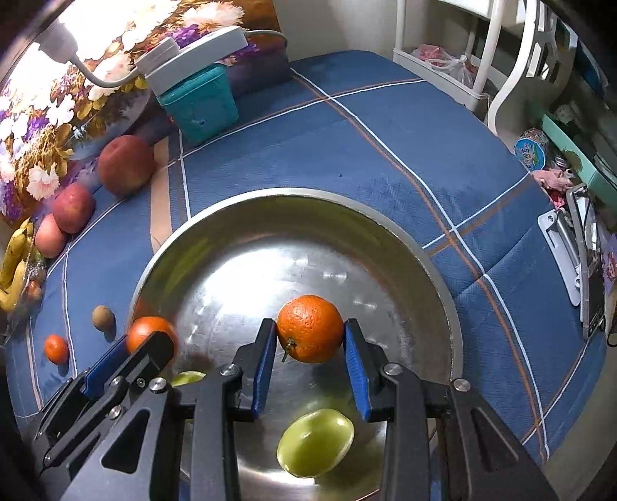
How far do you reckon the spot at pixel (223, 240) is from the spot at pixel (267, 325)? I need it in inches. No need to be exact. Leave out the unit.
4
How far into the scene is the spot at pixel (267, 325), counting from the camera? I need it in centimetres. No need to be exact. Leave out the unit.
11
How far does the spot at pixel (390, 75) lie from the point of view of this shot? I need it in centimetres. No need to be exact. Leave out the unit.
27
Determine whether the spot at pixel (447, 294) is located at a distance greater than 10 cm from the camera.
yes
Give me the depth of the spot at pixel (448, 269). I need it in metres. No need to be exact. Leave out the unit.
0.16
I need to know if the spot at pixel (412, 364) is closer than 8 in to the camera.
yes
